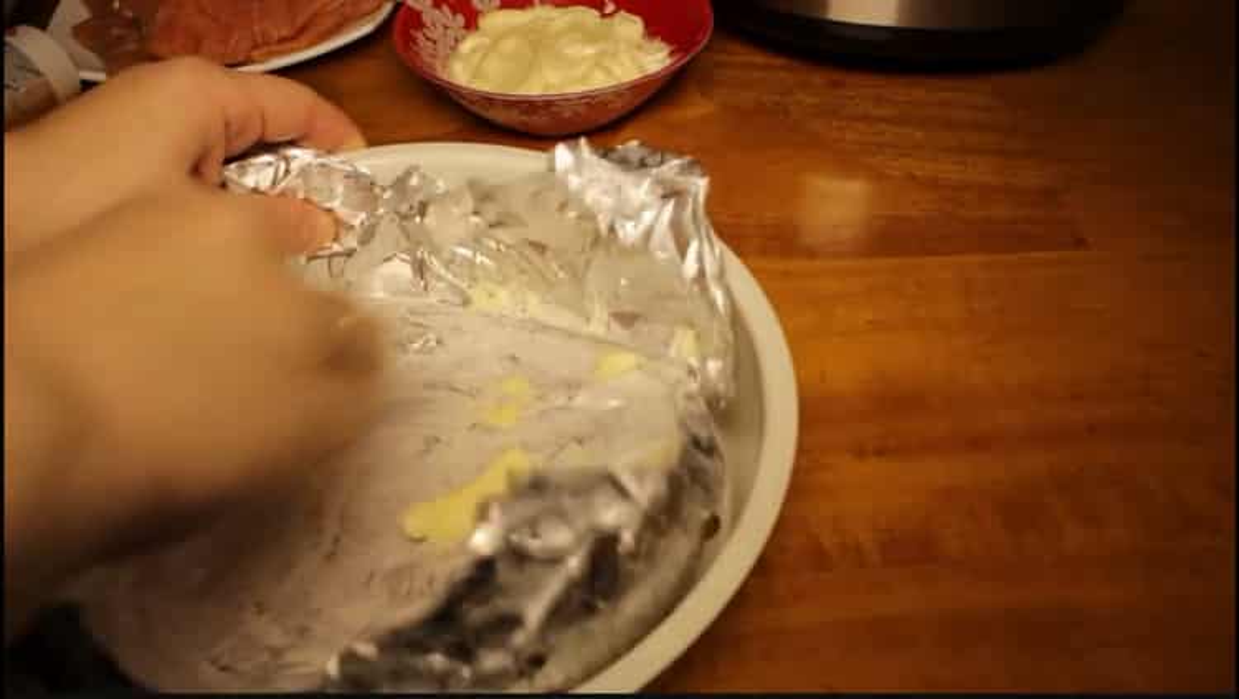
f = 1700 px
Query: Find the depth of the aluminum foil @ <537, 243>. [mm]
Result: 639mm
